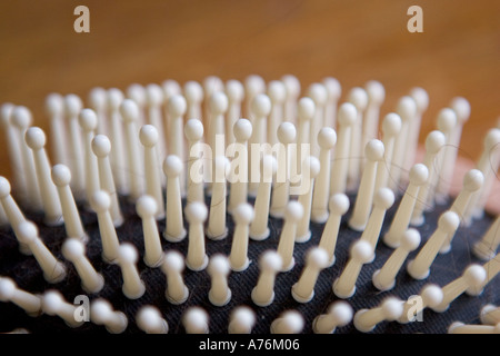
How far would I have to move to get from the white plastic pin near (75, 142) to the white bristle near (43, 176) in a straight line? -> 1.9 centimetres
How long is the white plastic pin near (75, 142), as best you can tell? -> 1.6 centimetres
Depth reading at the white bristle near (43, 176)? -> 13.1 centimetres
